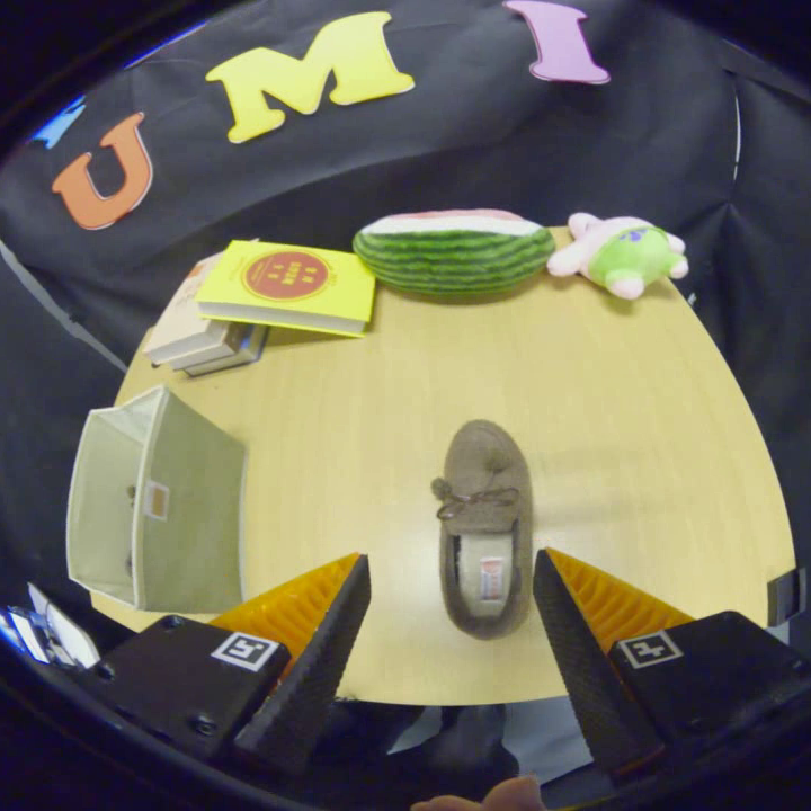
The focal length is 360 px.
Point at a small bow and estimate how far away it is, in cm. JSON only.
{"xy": [492, 496], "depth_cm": 29.2}
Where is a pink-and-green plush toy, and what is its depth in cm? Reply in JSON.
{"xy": [620, 255], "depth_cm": 40.8}
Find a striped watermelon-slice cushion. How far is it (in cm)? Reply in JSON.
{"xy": [453, 255], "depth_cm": 43.1}
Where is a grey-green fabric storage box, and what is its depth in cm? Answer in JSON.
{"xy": [158, 513], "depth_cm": 25.8}
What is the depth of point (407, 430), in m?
0.41
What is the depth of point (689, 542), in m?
0.27
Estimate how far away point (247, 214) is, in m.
0.54
